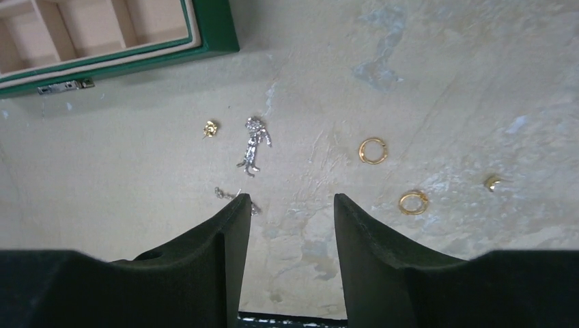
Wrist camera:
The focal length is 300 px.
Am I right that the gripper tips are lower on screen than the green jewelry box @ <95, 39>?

Yes.

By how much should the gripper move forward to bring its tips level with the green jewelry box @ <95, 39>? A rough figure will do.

Around 11 cm.

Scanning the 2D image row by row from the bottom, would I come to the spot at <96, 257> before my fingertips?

Yes.

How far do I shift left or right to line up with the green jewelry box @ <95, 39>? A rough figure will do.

13 cm to the left.

